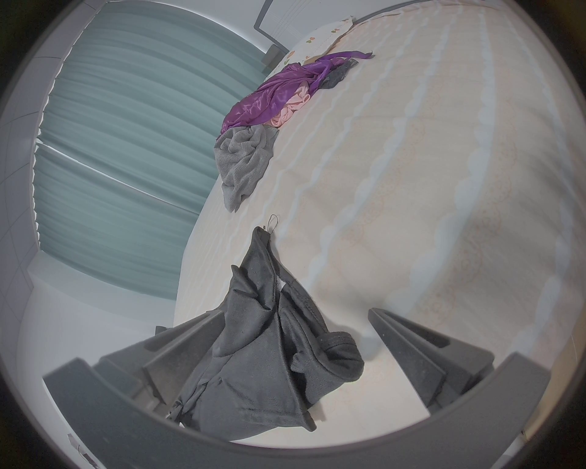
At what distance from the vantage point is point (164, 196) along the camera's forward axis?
4.232 ft

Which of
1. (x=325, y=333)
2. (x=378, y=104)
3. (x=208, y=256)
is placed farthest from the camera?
(x=208, y=256)

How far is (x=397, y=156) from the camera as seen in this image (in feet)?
0.37

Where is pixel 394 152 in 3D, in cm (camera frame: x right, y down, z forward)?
(9.0, -7.3, 11.6)

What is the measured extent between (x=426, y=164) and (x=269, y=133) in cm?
38.0

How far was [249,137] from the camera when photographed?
1.075ft

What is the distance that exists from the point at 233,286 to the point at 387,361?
205 mm

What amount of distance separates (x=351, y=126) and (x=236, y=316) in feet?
0.86

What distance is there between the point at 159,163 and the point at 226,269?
1533mm

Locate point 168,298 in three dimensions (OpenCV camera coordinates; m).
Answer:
(-1.962, 0.994, 1.996)

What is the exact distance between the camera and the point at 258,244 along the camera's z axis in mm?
196

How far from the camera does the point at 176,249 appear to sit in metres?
1.66

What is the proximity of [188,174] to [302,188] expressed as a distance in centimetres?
157.5

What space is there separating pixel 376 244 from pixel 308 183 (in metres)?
0.12

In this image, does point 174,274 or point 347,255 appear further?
point 174,274

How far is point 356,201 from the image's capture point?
0.13m

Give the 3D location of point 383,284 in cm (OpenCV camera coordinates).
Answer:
(6.0, 3.3, 9.3)

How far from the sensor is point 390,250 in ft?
0.32

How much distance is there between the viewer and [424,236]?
0.08 meters

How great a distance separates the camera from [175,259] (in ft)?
5.67

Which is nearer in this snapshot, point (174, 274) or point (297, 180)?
point (297, 180)

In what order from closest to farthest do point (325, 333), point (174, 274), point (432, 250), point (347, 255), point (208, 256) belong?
point (432, 250) < point (325, 333) < point (347, 255) < point (208, 256) < point (174, 274)

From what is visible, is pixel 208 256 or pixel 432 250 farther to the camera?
pixel 208 256
